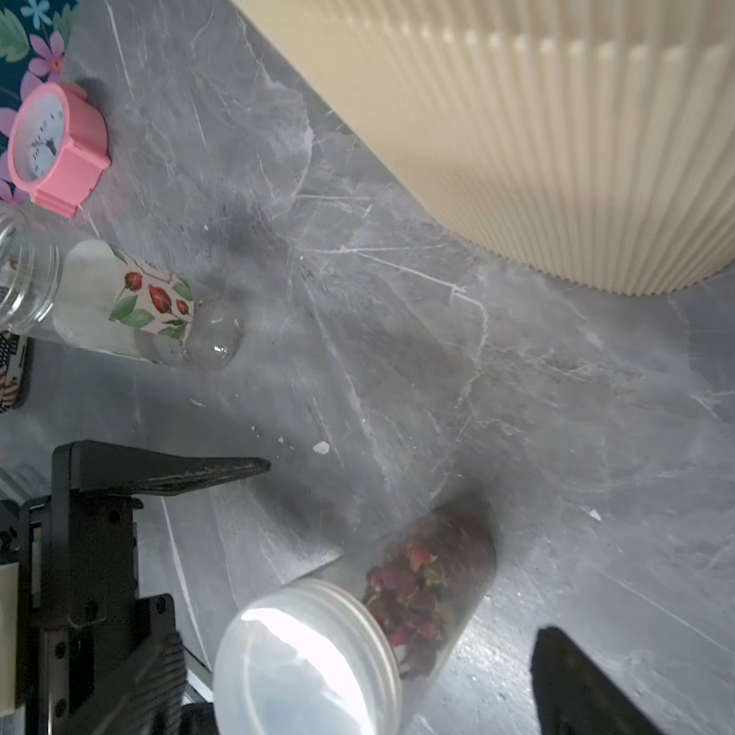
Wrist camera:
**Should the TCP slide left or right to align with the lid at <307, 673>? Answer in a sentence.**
Compared with the jaws, the lid at <307, 673> is off to the left.

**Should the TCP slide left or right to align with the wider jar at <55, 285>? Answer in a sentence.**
Compared with the jaws, the wider jar at <55, 285> is off to the left.

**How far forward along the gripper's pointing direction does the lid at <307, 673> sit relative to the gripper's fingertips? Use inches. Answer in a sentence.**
The remaining forward travel before the fingers are even with the lid at <307, 673> is 0.8 inches.

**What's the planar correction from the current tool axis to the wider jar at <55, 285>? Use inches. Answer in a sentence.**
The alignment correction needed for the wider jar at <55, 285> in the gripper's own frame is 6.4 inches to the left and 1.1 inches up.

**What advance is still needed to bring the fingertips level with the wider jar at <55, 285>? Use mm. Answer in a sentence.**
Moving straight along its axis, the tool tip reaches the level of the wider jar at <55, 285> after 185 millimetres.

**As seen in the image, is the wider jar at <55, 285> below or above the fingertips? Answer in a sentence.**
In the image, the wider jar at <55, 285> is above the fingertips.

